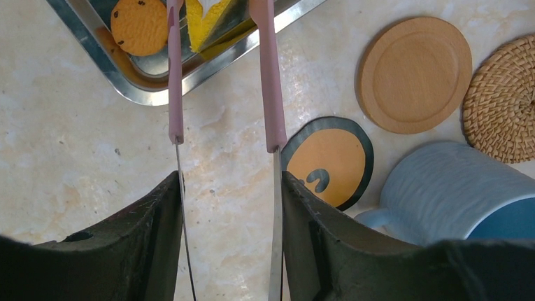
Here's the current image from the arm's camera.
farther item, the orange cookie seen at x=139, y=23 vs the black-rimmed orange coaster seen at x=328, y=161 - the black-rimmed orange coaster
line length the wicker coaster seen at x=508, y=98 to the blue mug seen at x=448, y=190 - 10.7 cm
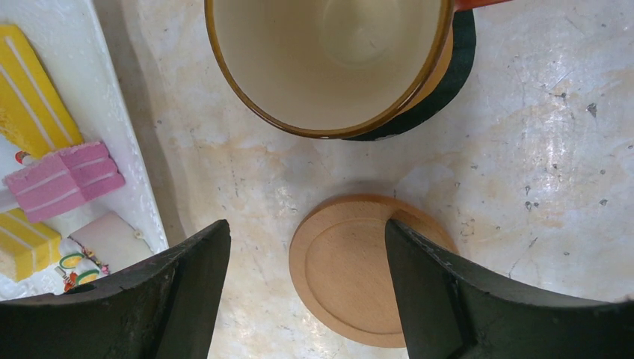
farther item, the round wooden coaster seen at x=351, y=277 vs the tabletop seen at x=538, y=149 - the round wooden coaster
line length the white tiered stand seen at x=93, y=90 to the pink cake slice seen at x=63, y=179 - 5.4 cm
